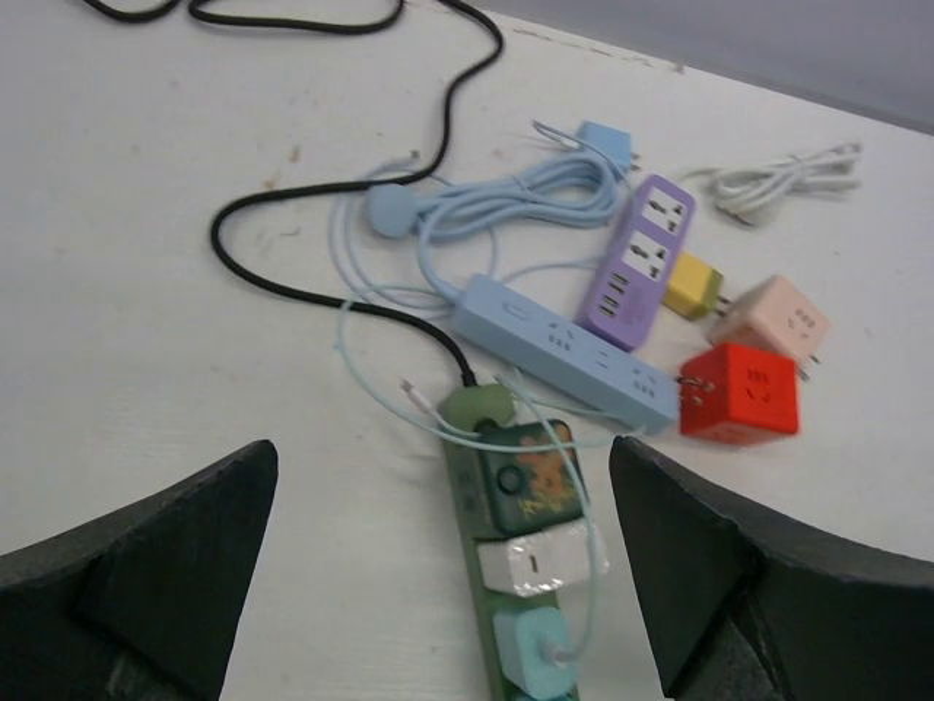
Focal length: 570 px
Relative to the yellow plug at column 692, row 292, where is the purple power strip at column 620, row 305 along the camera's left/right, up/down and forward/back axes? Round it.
left 0.06 m, then down 0.01 m, then back 0.03 m
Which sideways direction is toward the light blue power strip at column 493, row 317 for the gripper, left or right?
right
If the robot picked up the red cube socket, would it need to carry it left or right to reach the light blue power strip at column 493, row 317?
left
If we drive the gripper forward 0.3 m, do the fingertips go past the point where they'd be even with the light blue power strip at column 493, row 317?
yes
